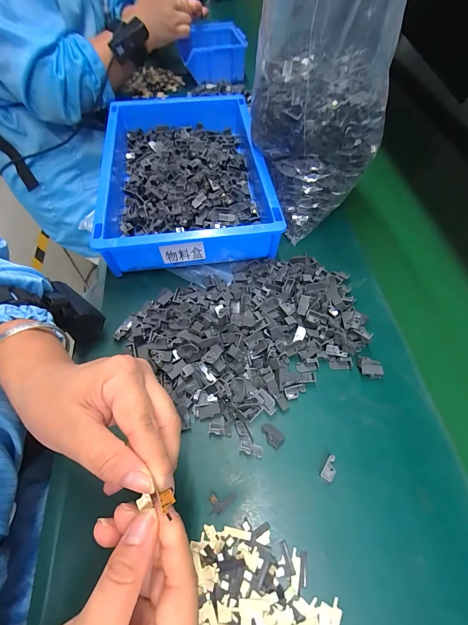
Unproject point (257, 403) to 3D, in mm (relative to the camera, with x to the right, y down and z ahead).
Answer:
(22, 86, 276)

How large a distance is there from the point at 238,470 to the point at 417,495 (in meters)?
0.15

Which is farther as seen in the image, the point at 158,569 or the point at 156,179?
the point at 156,179

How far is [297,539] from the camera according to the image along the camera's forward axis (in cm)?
23.5

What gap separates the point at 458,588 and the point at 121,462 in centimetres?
26.6

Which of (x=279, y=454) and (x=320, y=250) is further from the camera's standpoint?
(x=320, y=250)

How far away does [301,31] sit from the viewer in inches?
15.59

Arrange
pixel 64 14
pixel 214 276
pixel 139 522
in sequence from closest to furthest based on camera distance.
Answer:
pixel 139 522, pixel 214 276, pixel 64 14

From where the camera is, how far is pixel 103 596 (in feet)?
0.43

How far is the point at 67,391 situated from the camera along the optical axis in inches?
6.75

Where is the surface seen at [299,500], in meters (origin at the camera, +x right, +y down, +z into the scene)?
(0.055, 0.159, 0.248)

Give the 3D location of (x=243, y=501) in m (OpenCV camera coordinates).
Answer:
(0.008, 0.159, 0.246)

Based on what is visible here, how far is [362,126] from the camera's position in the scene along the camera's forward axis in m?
0.32

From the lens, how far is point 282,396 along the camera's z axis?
283 mm

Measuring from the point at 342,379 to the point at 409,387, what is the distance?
0.07 metres

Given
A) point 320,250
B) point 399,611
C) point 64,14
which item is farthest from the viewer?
point 64,14

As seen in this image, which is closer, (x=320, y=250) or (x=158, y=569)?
(x=158, y=569)

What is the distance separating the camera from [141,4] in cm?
57.5

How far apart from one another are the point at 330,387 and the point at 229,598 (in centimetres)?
18.7

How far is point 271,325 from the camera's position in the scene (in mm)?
301

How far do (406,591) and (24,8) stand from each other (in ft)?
2.81

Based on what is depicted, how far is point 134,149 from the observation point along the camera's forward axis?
0.47 metres

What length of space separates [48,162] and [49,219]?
132mm
